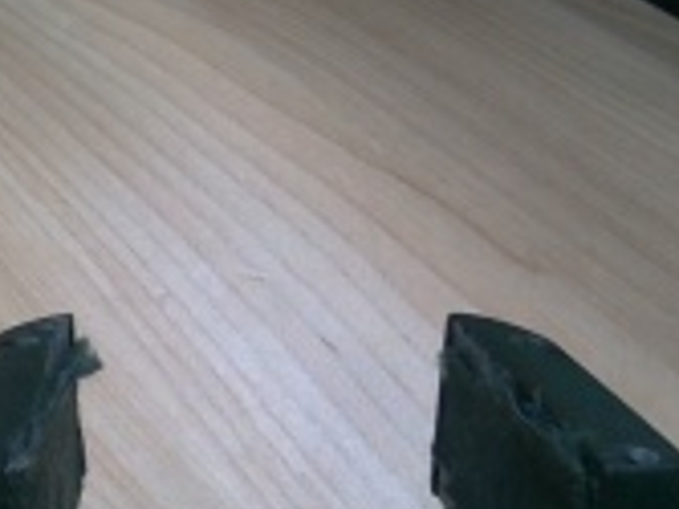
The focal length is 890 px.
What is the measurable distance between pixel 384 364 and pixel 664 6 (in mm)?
128

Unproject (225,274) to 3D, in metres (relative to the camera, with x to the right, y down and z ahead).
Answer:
(-0.028, 0.005, 0.212)

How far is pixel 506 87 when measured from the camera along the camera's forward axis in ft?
0.801

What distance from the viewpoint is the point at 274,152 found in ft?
0.766

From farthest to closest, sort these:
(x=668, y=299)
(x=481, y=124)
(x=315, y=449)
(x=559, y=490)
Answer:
(x=481, y=124), (x=668, y=299), (x=315, y=449), (x=559, y=490)

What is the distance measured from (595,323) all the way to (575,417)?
0.427ft

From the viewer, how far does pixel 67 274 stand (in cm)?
21.3

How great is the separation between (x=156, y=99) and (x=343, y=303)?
0.084 meters

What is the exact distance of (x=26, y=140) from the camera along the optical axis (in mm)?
238

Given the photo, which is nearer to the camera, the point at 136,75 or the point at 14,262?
the point at 14,262

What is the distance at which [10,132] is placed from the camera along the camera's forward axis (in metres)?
0.240

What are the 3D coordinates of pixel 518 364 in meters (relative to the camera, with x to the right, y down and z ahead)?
(0.017, 0.011, 0.091)

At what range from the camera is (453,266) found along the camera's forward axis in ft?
0.698

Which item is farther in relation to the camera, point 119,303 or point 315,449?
point 119,303

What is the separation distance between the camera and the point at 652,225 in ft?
0.717

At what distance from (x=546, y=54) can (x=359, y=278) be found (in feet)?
0.279

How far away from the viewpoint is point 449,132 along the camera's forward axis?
236mm

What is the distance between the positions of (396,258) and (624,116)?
0.070m

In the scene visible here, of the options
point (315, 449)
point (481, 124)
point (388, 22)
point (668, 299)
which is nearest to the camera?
point (315, 449)

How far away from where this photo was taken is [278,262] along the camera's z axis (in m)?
0.214

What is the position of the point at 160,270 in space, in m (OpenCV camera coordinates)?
(-0.044, 0.004, 0.213)

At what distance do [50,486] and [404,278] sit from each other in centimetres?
13.8

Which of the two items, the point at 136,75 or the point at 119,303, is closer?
the point at 119,303
